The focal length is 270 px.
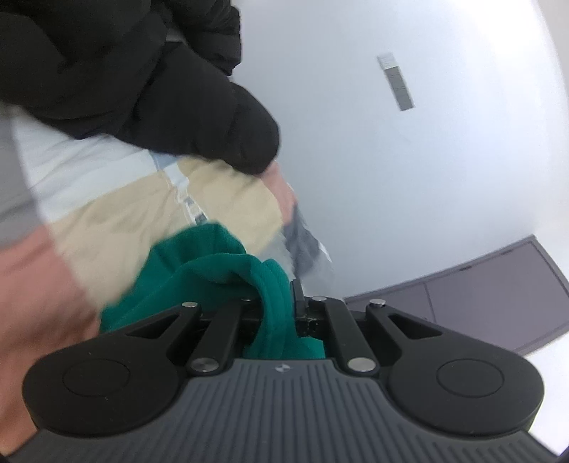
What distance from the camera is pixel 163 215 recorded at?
0.337 meters

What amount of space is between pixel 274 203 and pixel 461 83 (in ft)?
4.574

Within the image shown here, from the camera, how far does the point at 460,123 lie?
1.263 metres

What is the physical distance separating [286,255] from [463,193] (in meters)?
1.462

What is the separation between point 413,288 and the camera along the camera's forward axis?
1.825 metres

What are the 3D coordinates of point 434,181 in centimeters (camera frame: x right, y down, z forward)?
(94.0, -27.0, 148.4)

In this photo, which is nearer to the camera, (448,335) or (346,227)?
(448,335)

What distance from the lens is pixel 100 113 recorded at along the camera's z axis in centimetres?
23.2

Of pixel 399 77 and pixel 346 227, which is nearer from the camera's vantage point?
pixel 399 77

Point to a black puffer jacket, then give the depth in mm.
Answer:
(149, 82), 294 mm

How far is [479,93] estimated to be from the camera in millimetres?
1132

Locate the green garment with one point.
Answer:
(213, 281)

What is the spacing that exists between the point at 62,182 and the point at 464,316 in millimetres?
1932

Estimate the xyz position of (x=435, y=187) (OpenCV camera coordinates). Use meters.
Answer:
(0.954, -0.230, 1.501)

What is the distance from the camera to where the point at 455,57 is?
106.7 centimetres

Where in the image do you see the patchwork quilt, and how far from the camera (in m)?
[117, 228], 0.263 m

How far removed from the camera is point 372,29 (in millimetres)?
1107

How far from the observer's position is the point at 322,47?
122.0cm

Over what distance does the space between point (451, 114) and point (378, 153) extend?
526 mm

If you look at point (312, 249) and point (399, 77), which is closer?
point (312, 249)
